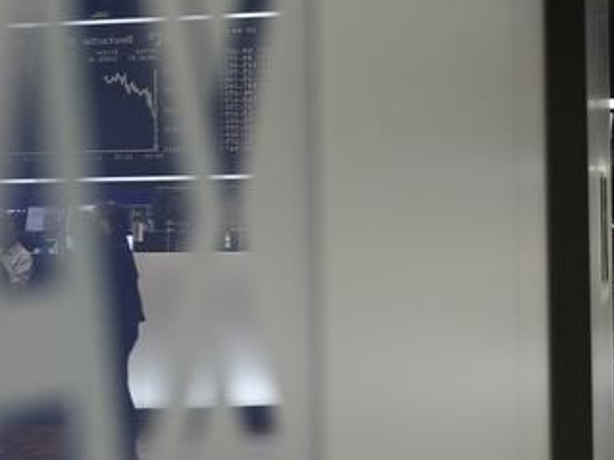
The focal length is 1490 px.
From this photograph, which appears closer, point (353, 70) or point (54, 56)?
point (54, 56)

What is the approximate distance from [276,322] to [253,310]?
32 millimetres

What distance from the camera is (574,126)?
8.92 ft

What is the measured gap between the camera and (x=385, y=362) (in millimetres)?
889

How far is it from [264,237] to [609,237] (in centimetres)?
283

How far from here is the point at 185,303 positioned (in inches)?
21.2

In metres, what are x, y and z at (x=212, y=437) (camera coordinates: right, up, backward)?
(-0.04, -0.08, -0.57)

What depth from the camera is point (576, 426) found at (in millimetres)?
2609

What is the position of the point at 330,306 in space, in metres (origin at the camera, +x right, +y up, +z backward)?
(0.01, -0.04, -0.73)

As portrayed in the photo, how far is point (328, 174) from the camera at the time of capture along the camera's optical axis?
0.73m

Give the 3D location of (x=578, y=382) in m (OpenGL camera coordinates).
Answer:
(0.48, -0.27, -2.63)

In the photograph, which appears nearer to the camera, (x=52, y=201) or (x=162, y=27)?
(x=52, y=201)

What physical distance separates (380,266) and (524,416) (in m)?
1.09

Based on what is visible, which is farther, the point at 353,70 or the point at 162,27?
the point at 353,70

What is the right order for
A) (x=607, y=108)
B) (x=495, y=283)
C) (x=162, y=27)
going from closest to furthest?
1. (x=162, y=27)
2. (x=495, y=283)
3. (x=607, y=108)

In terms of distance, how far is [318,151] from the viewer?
707 millimetres

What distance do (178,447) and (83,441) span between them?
0.29ft

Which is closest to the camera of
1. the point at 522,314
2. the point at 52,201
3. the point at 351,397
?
the point at 52,201

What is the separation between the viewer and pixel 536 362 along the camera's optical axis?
2152 mm

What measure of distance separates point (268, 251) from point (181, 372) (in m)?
0.11

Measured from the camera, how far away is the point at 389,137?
0.91m

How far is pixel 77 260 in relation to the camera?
44 centimetres

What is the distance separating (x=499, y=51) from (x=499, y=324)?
0.31 metres
